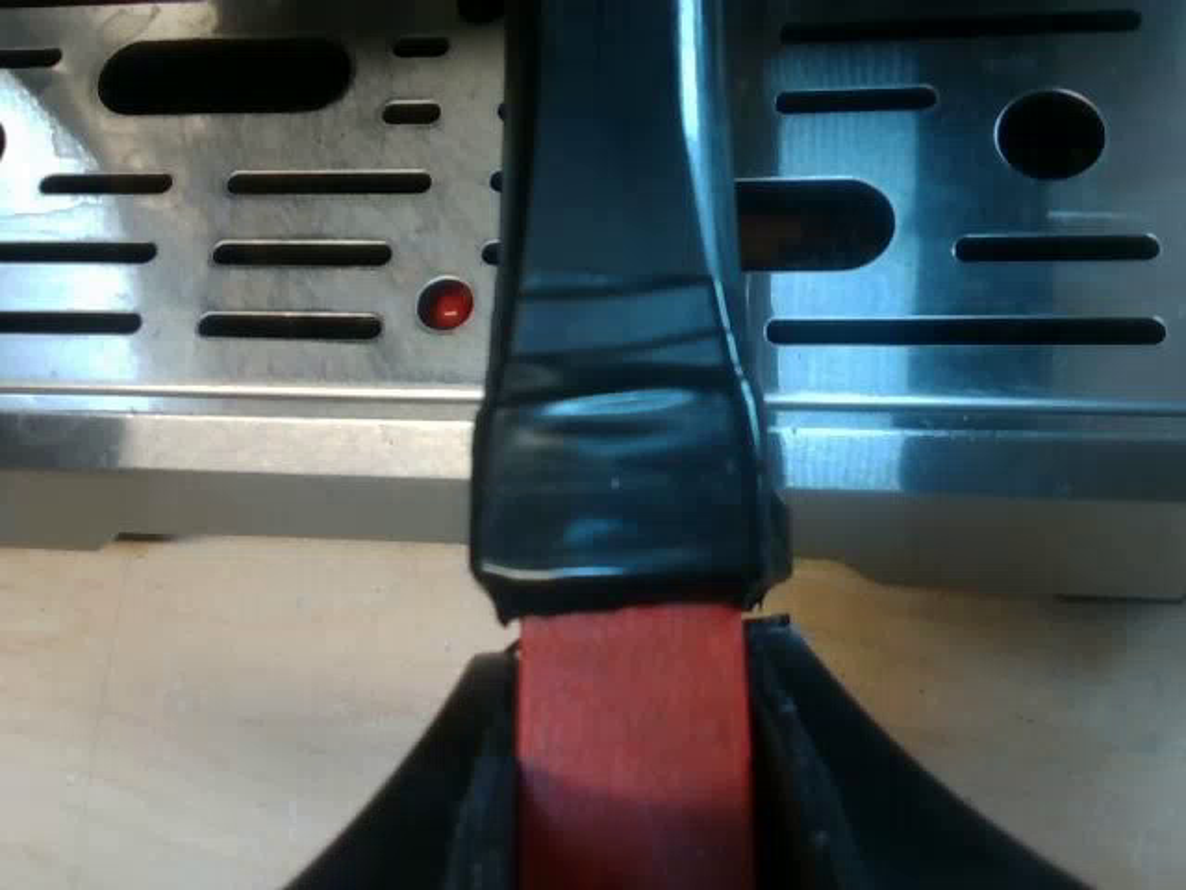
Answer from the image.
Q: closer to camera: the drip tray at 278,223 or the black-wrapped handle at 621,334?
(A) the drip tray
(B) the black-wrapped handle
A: (B)
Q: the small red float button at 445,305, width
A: 0.011 meters.
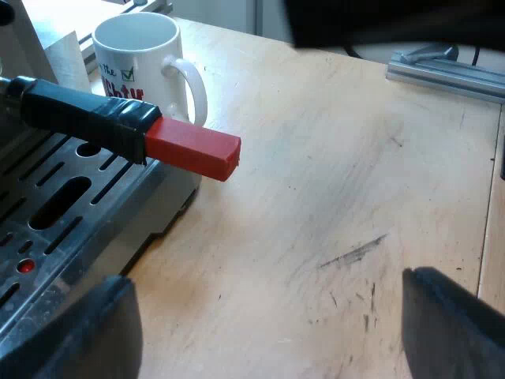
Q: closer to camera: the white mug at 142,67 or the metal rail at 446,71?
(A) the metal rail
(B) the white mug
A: (B)
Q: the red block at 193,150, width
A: 0.024 meters.
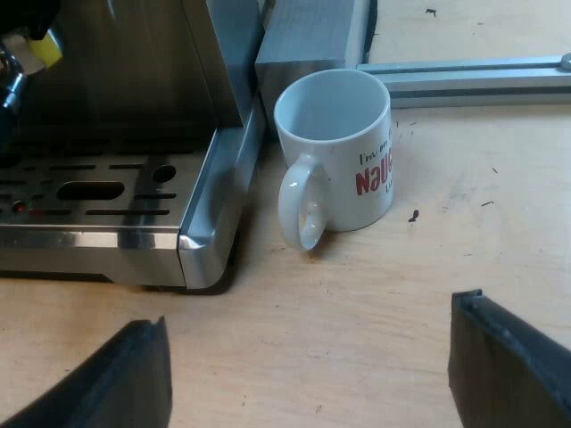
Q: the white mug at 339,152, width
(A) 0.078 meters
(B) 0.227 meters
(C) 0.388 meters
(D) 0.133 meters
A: (A)
